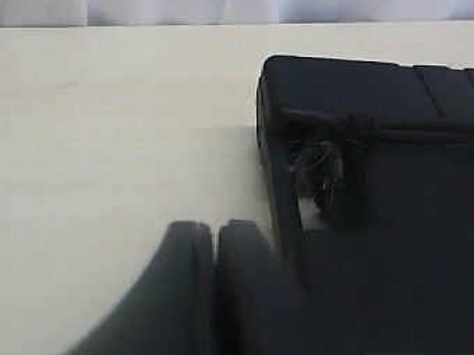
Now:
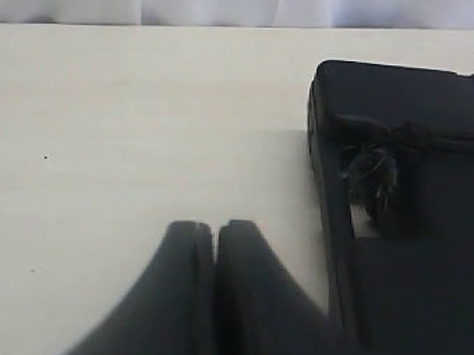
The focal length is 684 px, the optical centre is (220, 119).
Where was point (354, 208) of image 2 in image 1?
[302, 200]
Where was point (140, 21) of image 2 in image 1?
[86, 22]
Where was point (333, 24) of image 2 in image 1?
[280, 19]
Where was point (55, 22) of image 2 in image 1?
out of view
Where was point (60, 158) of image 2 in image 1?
[7, 163]
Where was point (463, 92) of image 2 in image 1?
[406, 83]
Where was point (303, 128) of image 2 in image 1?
[251, 124]
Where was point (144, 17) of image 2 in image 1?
[90, 17]
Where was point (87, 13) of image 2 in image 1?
[31, 15]
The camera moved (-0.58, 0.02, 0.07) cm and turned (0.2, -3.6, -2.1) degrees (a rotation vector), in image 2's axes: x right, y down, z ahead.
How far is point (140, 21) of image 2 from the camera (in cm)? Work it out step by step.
Same point in image 1: (86, 22)
Lens distortion: small
Corrected for the turn = (86, 22) rotated by (-0.2, 3.6, 2.1) degrees = (134, 21)
Parallax in x = 134 - 140 = -6 px, too small to triangulate
Depth ≈ 68.1 cm
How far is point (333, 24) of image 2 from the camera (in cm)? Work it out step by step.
Same point in image 1: (280, 19)
Lens distortion: small
Corrected for the turn = (280, 19) rotated by (-0.2, 3.6, 2.1) degrees = (327, 24)
Parallax in x = 327 - 333 = -6 px, too small to triangulate
Depth ≈ 72.7 cm
